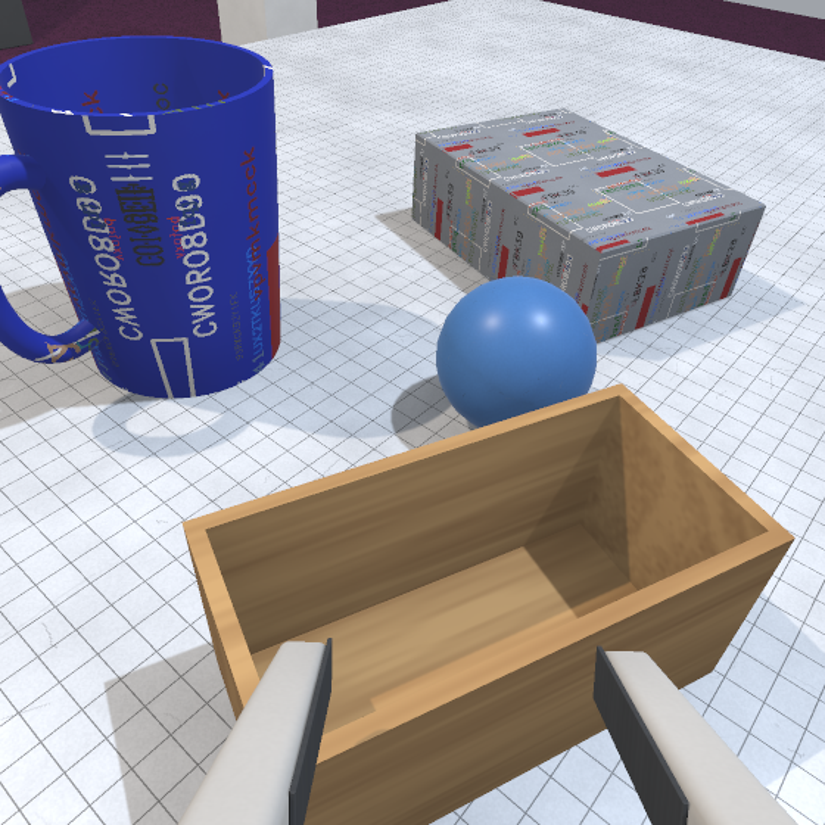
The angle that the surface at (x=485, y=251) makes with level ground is 90°.
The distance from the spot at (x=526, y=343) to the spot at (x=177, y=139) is 0.121 m.
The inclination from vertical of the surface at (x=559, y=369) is 27°.
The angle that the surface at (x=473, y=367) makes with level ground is 69°.
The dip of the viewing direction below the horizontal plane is 41°.
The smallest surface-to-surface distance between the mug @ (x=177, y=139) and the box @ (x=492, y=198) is 0.103 m.
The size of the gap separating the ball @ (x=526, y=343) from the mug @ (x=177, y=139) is 0.068 m.
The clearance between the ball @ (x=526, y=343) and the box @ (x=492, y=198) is 0.029 m.
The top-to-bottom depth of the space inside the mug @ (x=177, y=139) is 0.100 m.
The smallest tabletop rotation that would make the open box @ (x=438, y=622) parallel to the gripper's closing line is 28°.
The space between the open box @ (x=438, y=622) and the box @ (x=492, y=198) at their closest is 0.096 m.
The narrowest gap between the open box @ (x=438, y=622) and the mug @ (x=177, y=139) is 0.108 m.
